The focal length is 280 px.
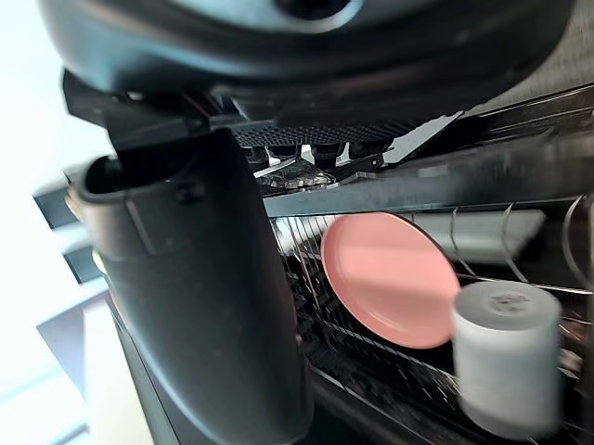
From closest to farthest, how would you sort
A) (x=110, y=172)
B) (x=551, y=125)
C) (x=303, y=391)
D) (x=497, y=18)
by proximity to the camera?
(x=497, y=18) < (x=110, y=172) < (x=303, y=391) < (x=551, y=125)

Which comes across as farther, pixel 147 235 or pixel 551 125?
pixel 551 125

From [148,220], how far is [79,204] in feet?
0.05

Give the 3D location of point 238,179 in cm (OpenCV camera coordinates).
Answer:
(-1.6, -1.2, 7.2)

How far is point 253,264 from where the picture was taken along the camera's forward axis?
0.07m

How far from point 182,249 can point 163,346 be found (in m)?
0.03

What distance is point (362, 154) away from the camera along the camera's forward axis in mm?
116

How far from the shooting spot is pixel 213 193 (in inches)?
2.50

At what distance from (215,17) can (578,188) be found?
189 millimetres

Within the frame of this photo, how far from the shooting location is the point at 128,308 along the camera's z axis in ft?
0.22

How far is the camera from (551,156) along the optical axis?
0.15m

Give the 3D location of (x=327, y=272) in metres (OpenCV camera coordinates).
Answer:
(0.046, 0.087, 0.535)

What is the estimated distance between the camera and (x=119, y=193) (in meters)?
0.06

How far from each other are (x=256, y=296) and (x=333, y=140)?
49 mm

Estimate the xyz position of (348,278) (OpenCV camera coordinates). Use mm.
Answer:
(73, 84, 452)

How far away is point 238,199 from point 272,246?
19mm

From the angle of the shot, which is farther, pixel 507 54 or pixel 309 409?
pixel 309 409

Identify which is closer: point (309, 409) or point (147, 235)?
point (147, 235)

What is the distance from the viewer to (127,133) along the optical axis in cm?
5.6

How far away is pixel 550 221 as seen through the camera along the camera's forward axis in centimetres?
22.0

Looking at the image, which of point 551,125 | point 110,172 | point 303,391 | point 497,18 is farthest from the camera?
point 551,125

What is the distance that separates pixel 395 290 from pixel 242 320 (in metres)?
0.34

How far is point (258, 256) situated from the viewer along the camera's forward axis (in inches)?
2.98
